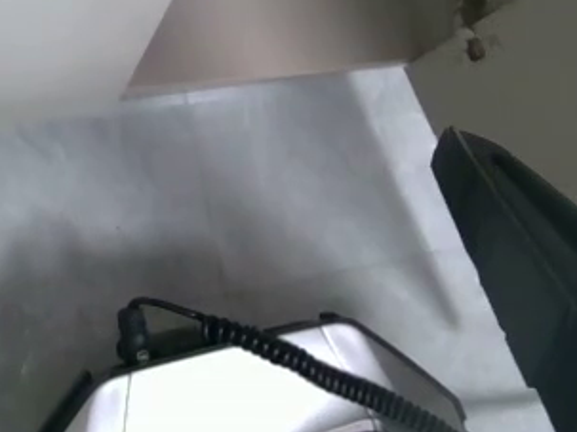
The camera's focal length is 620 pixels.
does pixel (488, 63) sit closer to the lens than pixel (410, 255) does
A) No
B) Yes
B
does pixel (6, 347) sit closer to the lens than pixel (143, 362) does
A) Yes
B) No
B
does pixel (282, 284) sit closer to the lens than pixel (534, 40) does
A) No
B) Yes
A
Distance from pixel (143, 362) to pixel (534, 40)?
A) 901 mm
B) 273 mm
C) 496 mm
C
Using depth, how far is pixel (410, 255) from pixel (488, 63)?
A) 297 mm
B) 430 mm
C) 905 mm
D) 624 mm
A
how far away is pixel (282, 284) from pixel (6, 347)
A) 351 mm
B) 1016 mm
C) 713 mm
D) 500 mm
A
How much distance separates the camera from pixel (425, 276)?
A) 1700 mm
B) 496 mm
C) 918 mm
D) 268 mm
C
